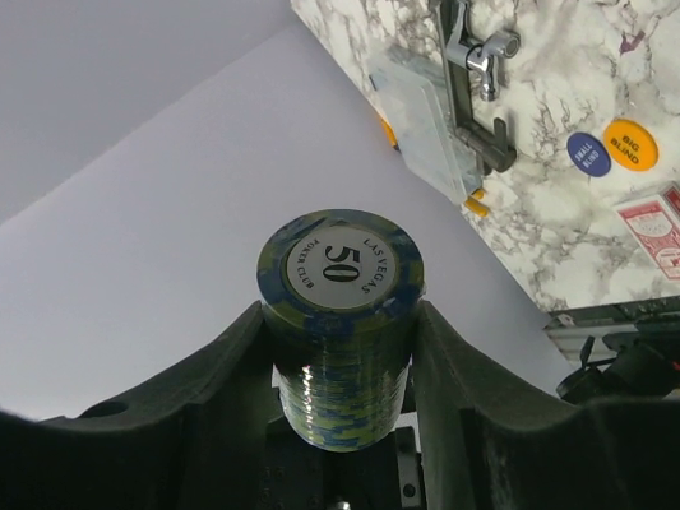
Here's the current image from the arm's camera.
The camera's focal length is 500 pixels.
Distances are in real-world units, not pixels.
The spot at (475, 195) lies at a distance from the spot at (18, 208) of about 79.4cm.
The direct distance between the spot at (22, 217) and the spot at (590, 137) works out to 92.6cm.
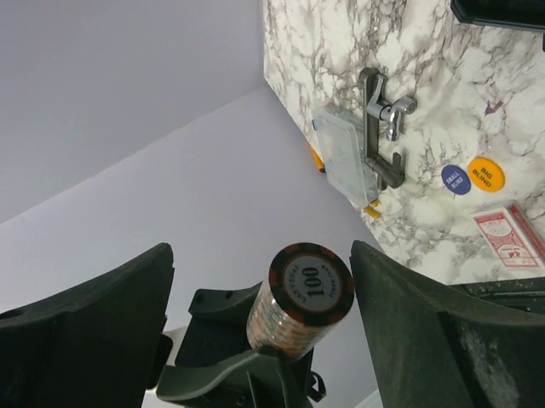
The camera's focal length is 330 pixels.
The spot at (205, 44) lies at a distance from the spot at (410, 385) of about 81.6cm.
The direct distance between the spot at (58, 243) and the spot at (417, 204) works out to 88.2cm.
